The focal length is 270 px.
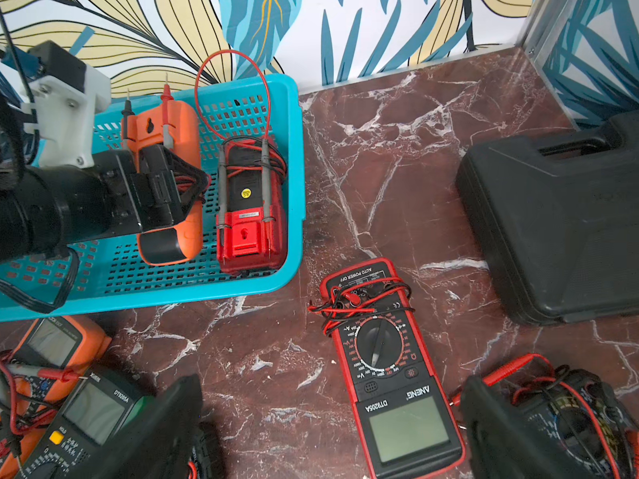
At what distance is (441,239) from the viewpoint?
0.335 m

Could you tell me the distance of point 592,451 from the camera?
207mm

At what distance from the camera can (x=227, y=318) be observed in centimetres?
34.2

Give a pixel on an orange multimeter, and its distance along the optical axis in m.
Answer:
(44, 356), 0.318 m

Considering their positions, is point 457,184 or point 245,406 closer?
point 245,406

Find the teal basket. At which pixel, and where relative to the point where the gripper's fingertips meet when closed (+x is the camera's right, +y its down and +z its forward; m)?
(297, 166), offset (-0.025, -0.121, 0.185)

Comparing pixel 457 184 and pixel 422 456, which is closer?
pixel 422 456

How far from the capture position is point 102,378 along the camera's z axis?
311 millimetres

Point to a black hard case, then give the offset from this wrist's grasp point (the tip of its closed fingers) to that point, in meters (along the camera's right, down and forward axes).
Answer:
[597,216], offset (0.263, -0.070, 0.154)

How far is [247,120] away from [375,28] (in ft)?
0.839

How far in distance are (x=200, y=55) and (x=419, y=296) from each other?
18.77 inches

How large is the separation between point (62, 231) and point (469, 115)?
1.606 ft

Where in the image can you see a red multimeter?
[249,232]

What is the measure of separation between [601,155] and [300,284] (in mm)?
353

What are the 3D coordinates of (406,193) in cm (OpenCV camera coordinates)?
(12.0, -5.9, 36.6)

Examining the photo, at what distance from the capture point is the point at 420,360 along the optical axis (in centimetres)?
25.9

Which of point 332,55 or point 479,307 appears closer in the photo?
point 479,307

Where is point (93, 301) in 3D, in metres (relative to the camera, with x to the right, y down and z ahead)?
(-0.212, 0.055, 0.259)

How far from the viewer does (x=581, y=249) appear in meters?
0.242

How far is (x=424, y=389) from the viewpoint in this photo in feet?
0.818

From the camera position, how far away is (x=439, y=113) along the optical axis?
0.409 meters
